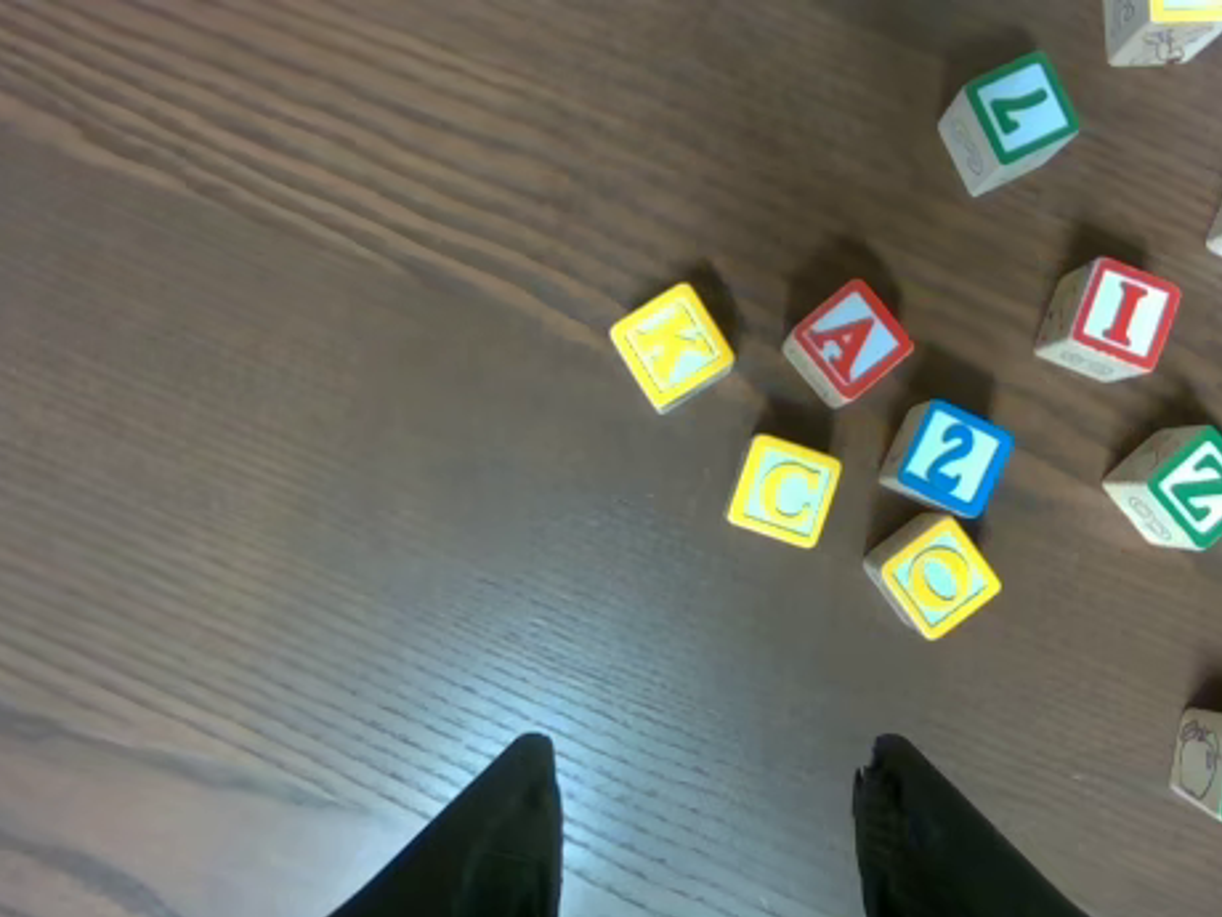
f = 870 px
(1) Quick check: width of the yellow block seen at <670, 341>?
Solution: roughly 29 millimetres
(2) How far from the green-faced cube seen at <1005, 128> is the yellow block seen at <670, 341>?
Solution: roughly 128 millimetres
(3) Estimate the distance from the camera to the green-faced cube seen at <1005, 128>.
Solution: roughly 276 millimetres
